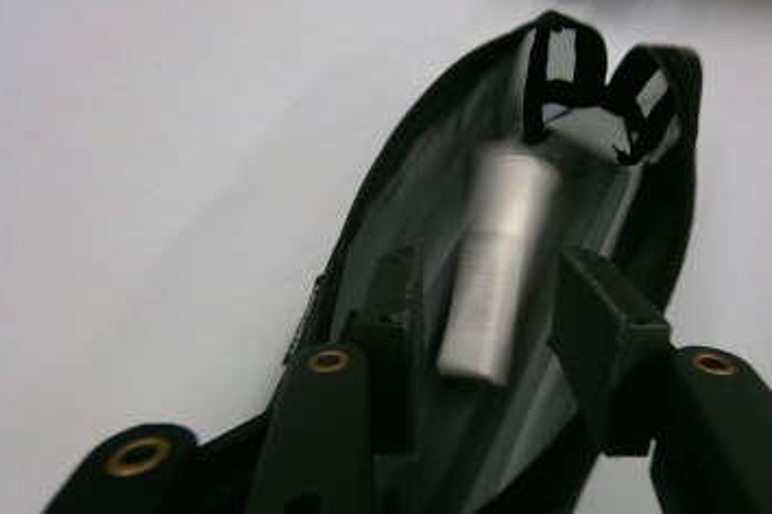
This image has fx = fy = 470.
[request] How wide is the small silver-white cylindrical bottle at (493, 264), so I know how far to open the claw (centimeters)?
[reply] 2.9
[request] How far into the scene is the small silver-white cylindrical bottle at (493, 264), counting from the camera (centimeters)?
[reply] 18.7
